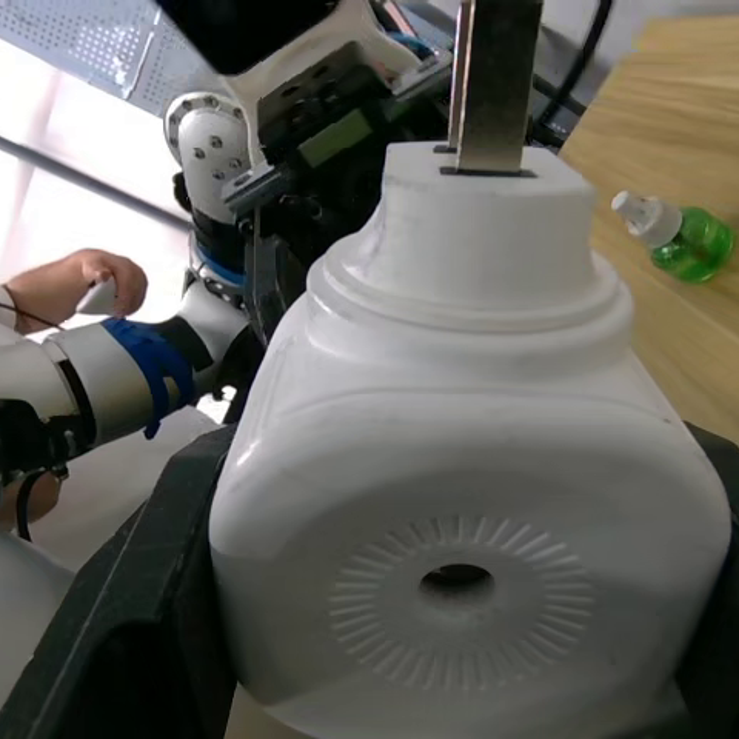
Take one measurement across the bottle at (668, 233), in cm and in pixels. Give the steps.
Physical size ~ 3.9 cm
Opposite edges: (653, 263), (682, 209)
Size in the image = sqrt((682 - 653)**2 + (263 - 209)**2) = 61 px
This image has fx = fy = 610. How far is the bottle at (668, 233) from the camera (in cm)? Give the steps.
Depth = focal length * physical size / size in the image = 610 * 3.9 / 61 = 39.0 cm
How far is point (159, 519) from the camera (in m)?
0.069
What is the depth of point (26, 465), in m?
0.293
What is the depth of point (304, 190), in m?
0.178
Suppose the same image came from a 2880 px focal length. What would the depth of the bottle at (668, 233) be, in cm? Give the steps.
Depth = focal length * physical size / size in the image = 2880 * 3.9 / 61 = 184.1 cm
